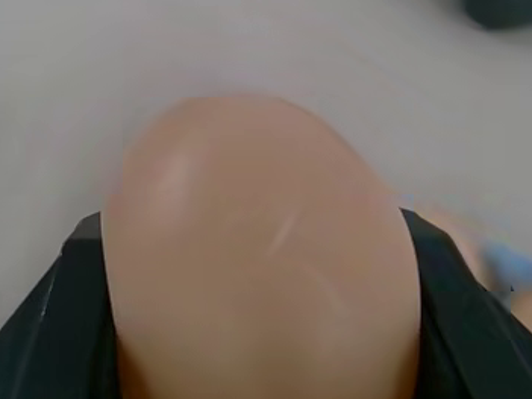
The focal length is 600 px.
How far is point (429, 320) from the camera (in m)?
0.07
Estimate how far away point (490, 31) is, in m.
0.39
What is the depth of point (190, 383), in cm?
6.2
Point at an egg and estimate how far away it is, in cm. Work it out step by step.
Location: (261, 267)
Opposite edges: (112, 310), (417, 279)
Size in the image = √((417 - 112)² + (310 - 279)²) = 307 px
Physical size ≈ 3.4 cm
Distance from the camera = focal length · physical size / size in the image = 600 · 3.4 / 307 = 6.6 cm
